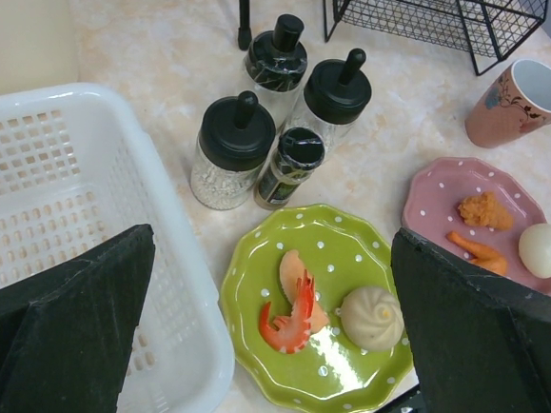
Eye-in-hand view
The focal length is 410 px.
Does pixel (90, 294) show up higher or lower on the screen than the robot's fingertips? In the picture, pixel (90, 294) appears lower than the robot's fingertips.
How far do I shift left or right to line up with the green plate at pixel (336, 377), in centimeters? Roughly 6.1 cm to the right for the green plate at pixel (336, 377).
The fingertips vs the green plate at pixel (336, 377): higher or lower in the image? In the image, the fingertips appear higher than the green plate at pixel (336, 377).
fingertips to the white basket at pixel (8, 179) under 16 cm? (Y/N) N
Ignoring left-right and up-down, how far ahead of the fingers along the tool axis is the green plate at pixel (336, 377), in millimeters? About 24 mm.
